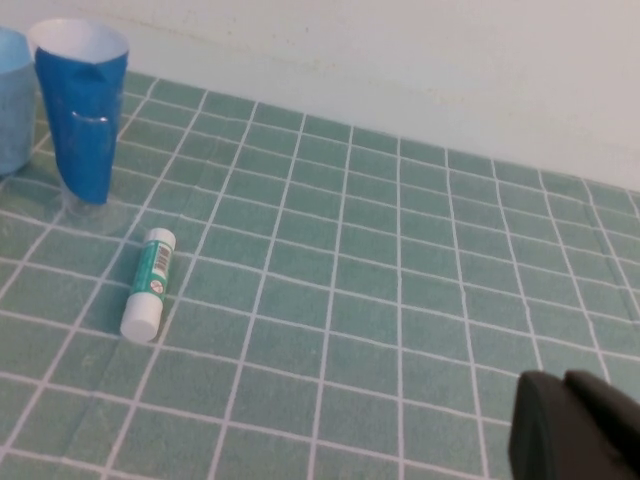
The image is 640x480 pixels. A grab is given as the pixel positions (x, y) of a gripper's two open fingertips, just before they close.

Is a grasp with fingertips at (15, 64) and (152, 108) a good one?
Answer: Yes

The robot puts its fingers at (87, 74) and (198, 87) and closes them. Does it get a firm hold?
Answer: No

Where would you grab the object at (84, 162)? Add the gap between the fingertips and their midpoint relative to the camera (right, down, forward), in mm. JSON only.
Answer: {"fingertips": [[9, 80], [146, 91]], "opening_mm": 76, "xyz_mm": [-139, -98, 366]}

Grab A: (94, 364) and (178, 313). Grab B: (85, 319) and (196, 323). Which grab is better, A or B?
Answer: B

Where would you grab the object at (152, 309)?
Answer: [[117, 283], [184, 291]]

